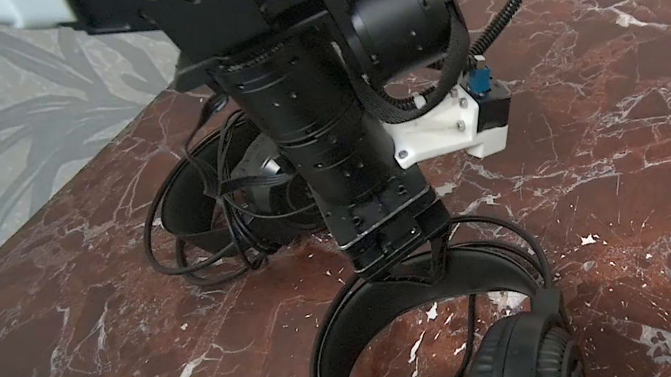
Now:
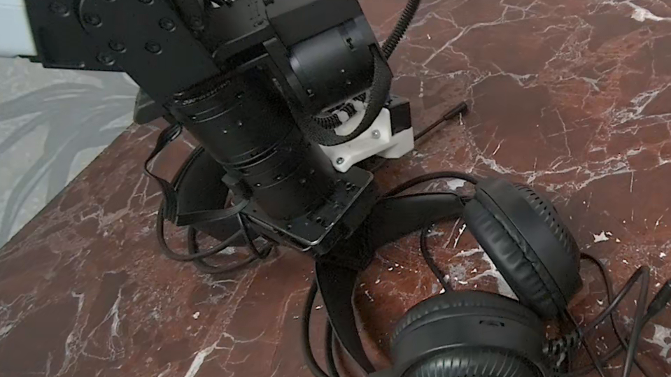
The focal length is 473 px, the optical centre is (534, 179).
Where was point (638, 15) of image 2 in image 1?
[622, 21]
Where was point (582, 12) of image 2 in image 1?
[567, 18]
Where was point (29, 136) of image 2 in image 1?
[12, 149]
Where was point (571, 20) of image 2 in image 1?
[557, 26]
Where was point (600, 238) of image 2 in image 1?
[587, 240]
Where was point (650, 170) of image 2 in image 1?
[635, 173]
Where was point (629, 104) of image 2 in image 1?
[614, 108]
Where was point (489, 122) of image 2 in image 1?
hidden
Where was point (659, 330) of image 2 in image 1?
[646, 330]
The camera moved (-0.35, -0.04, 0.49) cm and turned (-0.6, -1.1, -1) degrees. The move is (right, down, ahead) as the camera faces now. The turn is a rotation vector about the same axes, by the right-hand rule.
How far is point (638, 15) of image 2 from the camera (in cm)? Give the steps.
Same point in image 1: (622, 21)
Lens distortion: small, but non-square pixels can throw off triangulation
Depth ≈ 56.9 cm
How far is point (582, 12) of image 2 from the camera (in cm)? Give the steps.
Same point in image 1: (567, 18)
Lens distortion: small, but non-square pixels can throw off triangulation
Depth ≈ 59.6 cm
